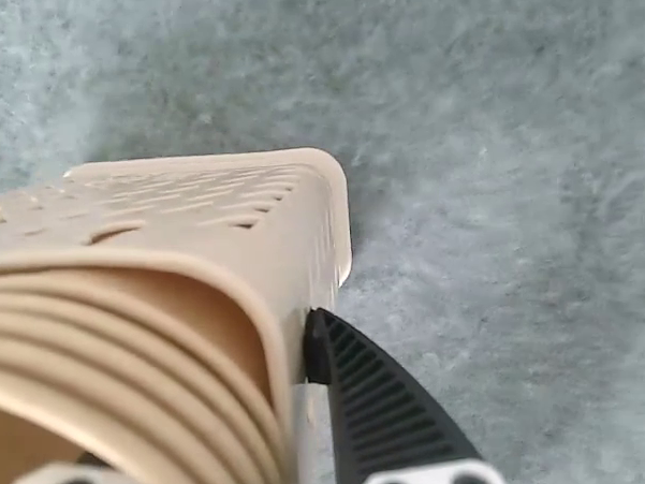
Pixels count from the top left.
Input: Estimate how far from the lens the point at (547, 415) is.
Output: 25.8 cm
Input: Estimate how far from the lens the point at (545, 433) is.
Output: 26.0 cm
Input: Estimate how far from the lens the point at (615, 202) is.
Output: 23.6 cm
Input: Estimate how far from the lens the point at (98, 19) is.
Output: 24.9 cm
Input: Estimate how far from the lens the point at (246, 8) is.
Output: 24.0 cm
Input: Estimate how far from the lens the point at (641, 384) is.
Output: 25.1 cm
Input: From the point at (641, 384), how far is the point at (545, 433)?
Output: 5.5 cm
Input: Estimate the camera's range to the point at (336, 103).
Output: 24.3 cm
